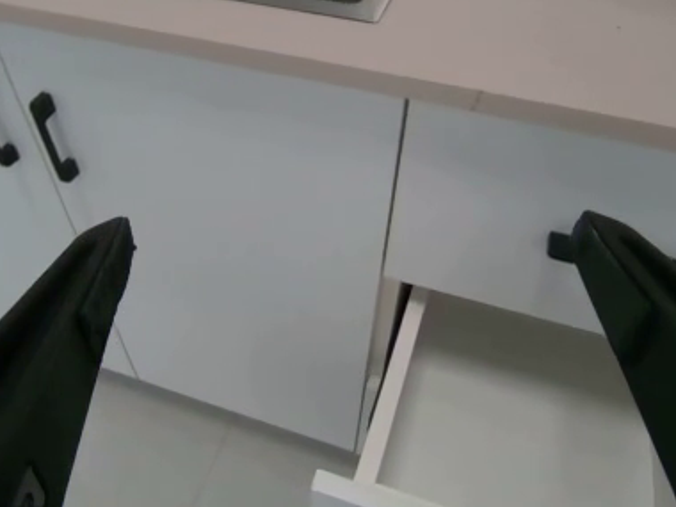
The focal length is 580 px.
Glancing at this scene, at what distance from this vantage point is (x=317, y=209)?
1.800ft

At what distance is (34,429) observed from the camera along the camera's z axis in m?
0.078

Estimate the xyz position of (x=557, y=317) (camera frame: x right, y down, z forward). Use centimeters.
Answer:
(20.9, 6.2, 56.3)

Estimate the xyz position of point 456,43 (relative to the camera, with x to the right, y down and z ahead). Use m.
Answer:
(0.089, -0.160, 0.450)

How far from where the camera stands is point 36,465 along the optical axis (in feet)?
0.257

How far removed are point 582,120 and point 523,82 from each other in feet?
0.157

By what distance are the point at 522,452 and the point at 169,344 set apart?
48.6cm

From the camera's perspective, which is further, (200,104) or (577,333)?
(577,333)

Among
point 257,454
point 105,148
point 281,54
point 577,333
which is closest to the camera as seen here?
point 281,54

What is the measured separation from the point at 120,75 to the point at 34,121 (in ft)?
0.467

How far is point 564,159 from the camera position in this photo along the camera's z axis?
43.9 cm

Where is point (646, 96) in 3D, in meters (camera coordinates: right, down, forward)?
(0.212, -0.108, 0.409)

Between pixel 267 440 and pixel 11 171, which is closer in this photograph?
pixel 11 171

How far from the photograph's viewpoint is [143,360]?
2.876 ft

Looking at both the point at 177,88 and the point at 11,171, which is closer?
the point at 177,88

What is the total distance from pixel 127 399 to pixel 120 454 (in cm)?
9.7

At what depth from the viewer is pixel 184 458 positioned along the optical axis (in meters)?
0.934

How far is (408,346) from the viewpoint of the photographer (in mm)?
567

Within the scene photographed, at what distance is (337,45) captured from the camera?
0.439m

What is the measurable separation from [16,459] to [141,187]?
558 mm

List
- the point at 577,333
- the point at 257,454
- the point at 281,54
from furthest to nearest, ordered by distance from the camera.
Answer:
the point at 257,454 → the point at 577,333 → the point at 281,54

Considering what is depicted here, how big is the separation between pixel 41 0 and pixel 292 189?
26.3cm

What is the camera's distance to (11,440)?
72 mm
